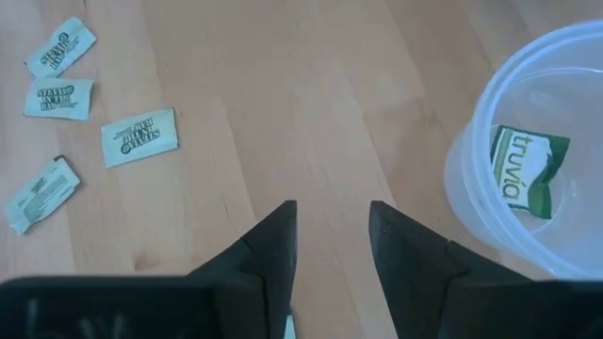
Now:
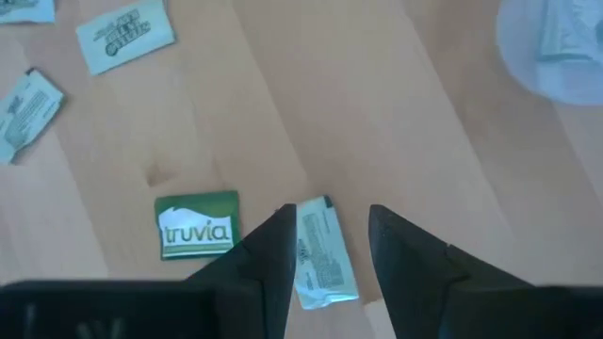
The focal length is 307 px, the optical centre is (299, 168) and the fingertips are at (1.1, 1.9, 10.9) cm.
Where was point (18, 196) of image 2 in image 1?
[21, 265]
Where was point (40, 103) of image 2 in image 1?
[60, 185]
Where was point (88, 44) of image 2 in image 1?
[108, 142]
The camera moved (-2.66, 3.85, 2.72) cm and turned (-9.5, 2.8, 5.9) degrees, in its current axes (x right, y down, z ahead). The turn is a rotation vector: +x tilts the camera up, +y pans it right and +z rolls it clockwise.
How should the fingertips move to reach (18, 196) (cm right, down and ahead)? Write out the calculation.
Same point in image 1: (21, 265)
Lens distortion: small
Corrected for the turn = (21, 265) rotated by (9.5, -2.8, -5.9) degrees = (15, 243)
Disparity in y = 243 - 196 = 47 px
Pixels from centre = 243 - 168 = 75 px
Depth = (focal length · move down - pixels from centre · move ahead) / disparity = (307 · 3.85 - 75 · 2.72) / 47 = (1181.95 - 204) / 47 = 977.95 / 47 = 20.8 cm
Right of the camera ≈ -19.3 cm
Down from the camera ≈ 1.9 cm
Offset = (right, down, depth) - fingertips = (-19.3, 1.9, 20.8) - (1.1, 1.9, 10.9) = (-20.4, 0.0, 9.9) cm
Between the fingers? no
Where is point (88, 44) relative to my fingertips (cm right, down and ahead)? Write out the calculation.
Same point in image 1: (108, 142)
Lens distortion: small
Corrected for the turn = (108, 142) rotated by (9.5, -2.8, -5.9) degrees = (77, 110)
Disparity in y = 110 - 44 = 66 px
Pixels from centre = 110 - 168 = -58 px
Depth = (focal length · move down - pixels from centre · move ahead) / disparity = (307 · 3.85 - (-58) · 2.72) / 66 = (1181.95 - (-157.76)) / 66 = 1339.71 / 66 = 20.3 cm
Right of the camera ≈ -14.2 cm
Down from the camera ≈ -8.3 cm
Offset = (right, down, depth) - fingertips = (-14.2, -8.3, 20.3) - (1.1, 1.9, 10.9) = (-15.3, -10.2, 9.4) cm
Between the fingers? no
